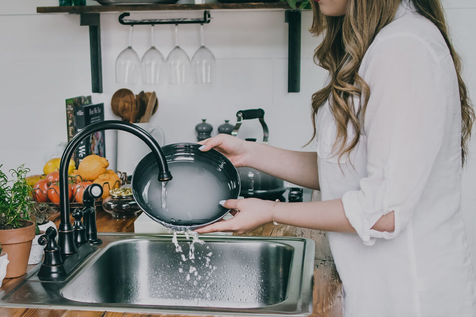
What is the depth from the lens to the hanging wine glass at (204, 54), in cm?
219.3
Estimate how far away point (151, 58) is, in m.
2.17
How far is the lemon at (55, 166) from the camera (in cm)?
201.1
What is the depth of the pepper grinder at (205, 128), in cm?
224.4
